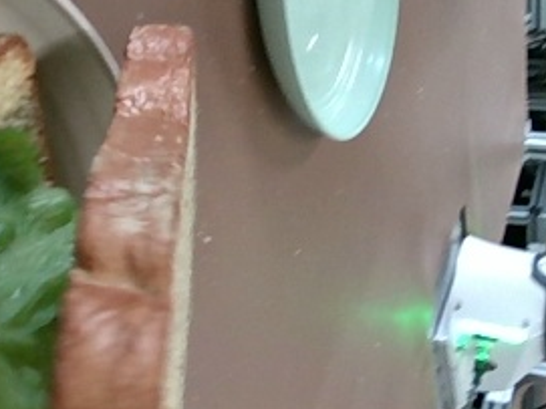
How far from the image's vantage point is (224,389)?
40.3 centimetres

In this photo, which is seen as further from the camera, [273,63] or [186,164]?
[273,63]

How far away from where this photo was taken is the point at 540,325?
0.866 meters

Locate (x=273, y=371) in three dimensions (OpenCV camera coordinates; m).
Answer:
(0.000, 0.098, 0.461)

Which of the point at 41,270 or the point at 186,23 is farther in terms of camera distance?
the point at 186,23

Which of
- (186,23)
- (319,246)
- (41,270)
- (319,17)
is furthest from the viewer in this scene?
(319,246)

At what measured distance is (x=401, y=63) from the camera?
659 millimetres

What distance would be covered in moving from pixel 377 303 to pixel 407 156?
141 mm

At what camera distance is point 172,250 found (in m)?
0.127

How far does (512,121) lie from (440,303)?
57.2 cm

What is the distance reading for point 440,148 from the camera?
2.735 ft

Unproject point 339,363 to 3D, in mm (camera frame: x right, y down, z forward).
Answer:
(49, 117, 577)

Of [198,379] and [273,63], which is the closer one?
[198,379]

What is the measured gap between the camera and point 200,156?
36.1 cm

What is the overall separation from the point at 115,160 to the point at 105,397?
1.81 inches

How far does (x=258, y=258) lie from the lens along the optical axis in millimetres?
429

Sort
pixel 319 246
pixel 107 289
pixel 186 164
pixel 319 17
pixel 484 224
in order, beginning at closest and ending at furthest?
1. pixel 107 289
2. pixel 186 164
3. pixel 319 17
4. pixel 319 246
5. pixel 484 224

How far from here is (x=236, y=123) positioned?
392mm

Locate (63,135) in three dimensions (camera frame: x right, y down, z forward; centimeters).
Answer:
(-6.7, -2.2, 24.9)

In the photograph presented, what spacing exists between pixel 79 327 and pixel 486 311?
0.821m

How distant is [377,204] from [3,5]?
44.9 centimetres

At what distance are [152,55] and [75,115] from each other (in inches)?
3.04

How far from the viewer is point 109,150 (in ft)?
0.472
